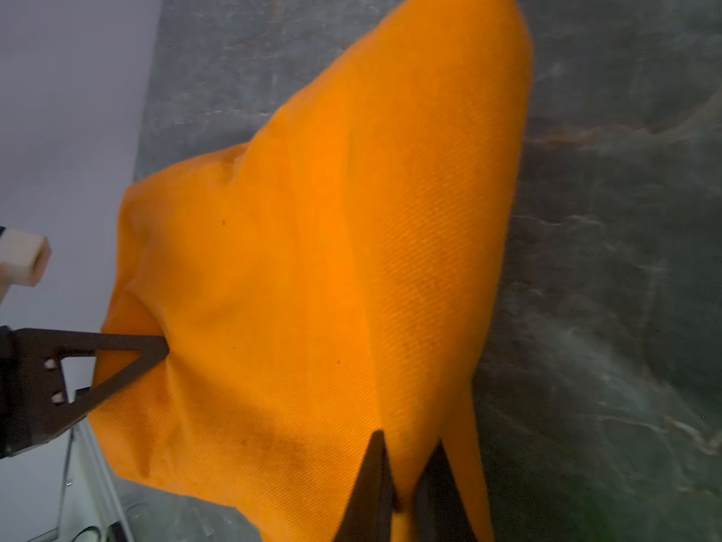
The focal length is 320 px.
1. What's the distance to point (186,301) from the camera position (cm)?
Around 23.3 cm.
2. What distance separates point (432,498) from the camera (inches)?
Around 2.6 in.
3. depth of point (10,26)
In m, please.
Around 0.348 m.
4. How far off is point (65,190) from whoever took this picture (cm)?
Around 42.4 cm.
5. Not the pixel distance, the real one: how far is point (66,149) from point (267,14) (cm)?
Around 31.7 cm.
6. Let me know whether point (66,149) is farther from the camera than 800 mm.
No.
